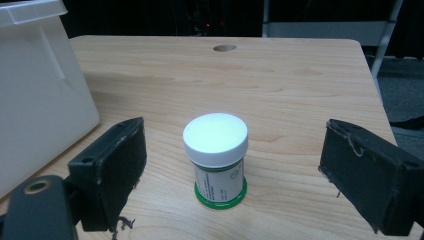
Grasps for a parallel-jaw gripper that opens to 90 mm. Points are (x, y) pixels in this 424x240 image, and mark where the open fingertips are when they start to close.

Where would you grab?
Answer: [[173, 169], [262, 160]]

